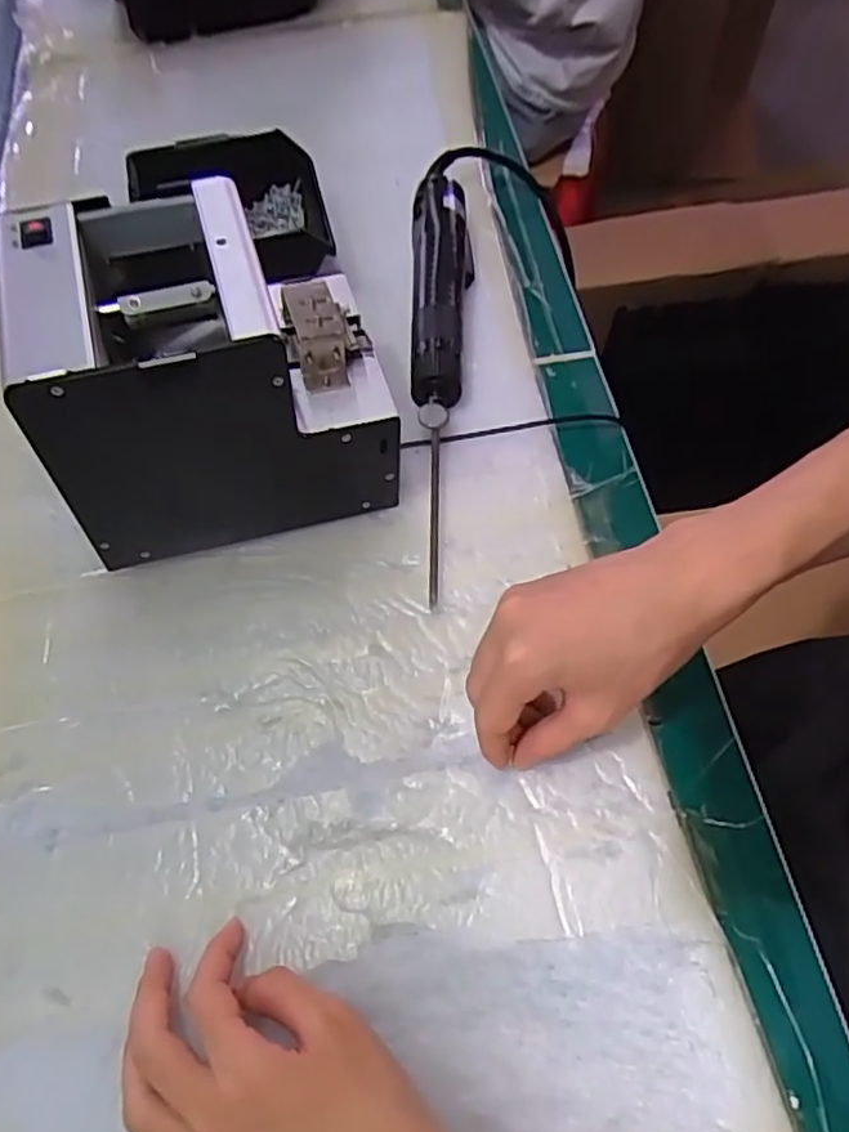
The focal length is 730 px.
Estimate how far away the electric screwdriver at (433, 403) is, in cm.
48.5
